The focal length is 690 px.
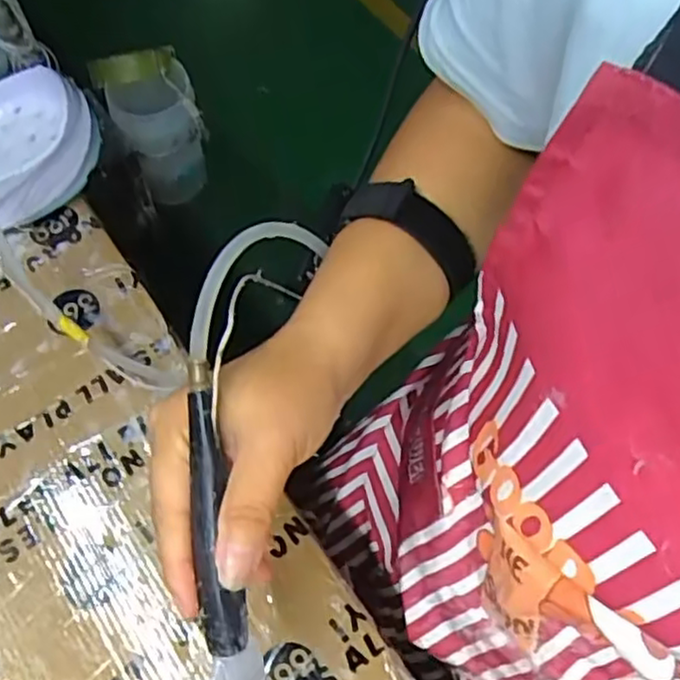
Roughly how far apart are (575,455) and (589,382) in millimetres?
25

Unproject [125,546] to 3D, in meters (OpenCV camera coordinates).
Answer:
(-0.119, 0.115, 0.370)

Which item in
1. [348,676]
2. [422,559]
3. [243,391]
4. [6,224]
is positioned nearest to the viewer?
[243,391]

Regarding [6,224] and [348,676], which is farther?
[6,224]

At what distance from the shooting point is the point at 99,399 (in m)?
0.41

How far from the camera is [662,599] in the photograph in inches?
8.18

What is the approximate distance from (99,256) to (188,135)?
0.703 feet

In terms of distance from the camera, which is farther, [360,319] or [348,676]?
[348,676]

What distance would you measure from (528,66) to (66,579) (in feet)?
1.11

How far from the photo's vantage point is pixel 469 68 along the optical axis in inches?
12.69

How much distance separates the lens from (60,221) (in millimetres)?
465

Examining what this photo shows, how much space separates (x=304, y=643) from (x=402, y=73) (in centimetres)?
32.3

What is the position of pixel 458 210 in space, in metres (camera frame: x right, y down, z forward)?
(0.056, -0.062, 0.343)

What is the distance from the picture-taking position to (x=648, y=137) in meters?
0.20

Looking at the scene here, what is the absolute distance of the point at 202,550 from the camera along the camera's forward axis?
0.823 ft

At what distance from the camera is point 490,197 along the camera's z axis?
13.62 inches

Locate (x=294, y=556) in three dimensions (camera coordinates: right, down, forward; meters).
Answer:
(-0.025, 0.118, 0.367)

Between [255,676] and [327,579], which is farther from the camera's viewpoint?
[327,579]

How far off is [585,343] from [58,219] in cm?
37.3

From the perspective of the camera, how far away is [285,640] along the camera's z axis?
0.35 metres

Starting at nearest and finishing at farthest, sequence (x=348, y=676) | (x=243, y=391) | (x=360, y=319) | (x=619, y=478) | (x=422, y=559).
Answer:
(x=619, y=478) → (x=243, y=391) → (x=360, y=319) → (x=348, y=676) → (x=422, y=559)

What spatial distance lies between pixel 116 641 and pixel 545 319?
271mm

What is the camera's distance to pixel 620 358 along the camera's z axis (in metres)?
0.21
